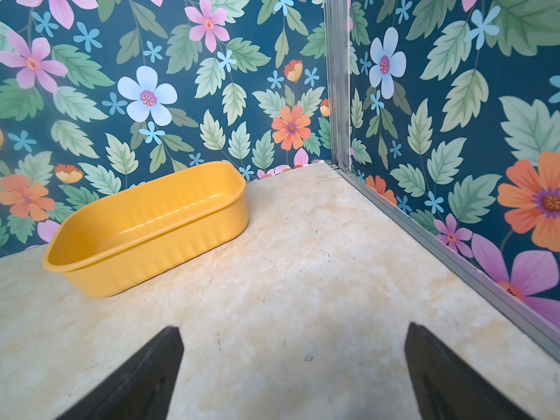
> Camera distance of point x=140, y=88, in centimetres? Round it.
40 centimetres
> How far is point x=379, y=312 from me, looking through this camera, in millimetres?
230 millimetres
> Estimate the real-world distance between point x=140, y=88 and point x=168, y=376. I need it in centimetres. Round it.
44 centimetres
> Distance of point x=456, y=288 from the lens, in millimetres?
238 millimetres
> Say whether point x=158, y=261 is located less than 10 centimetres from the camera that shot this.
No
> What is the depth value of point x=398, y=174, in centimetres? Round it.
39 centimetres
